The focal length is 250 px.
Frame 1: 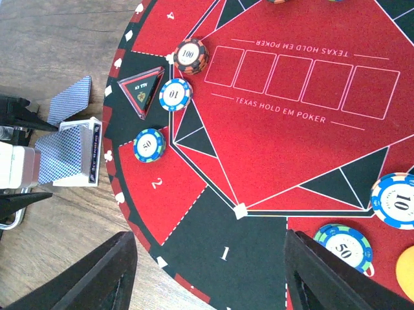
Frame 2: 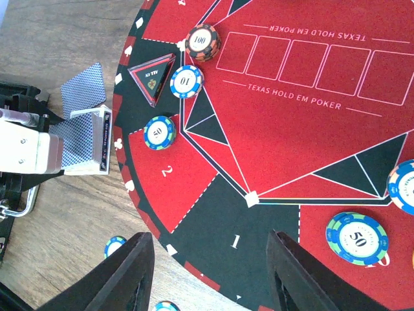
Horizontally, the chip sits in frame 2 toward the right.
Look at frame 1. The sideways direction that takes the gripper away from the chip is left.
